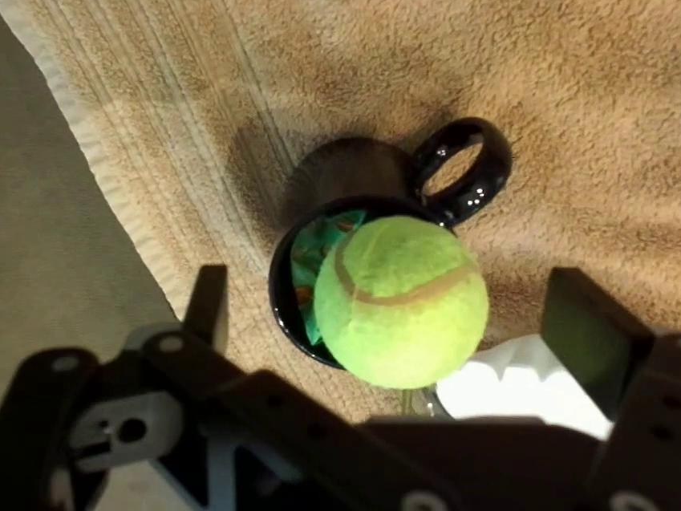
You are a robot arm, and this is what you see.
From what you can see, is the green ball at (402, 303) narrow enough to fit between fingers opened to 3 centimeters? Return a boolean.
False

Considering only the image's vertical axis, to reach the cup at (359, 175), which way does the green ball at (402, 303) need to move?
Up

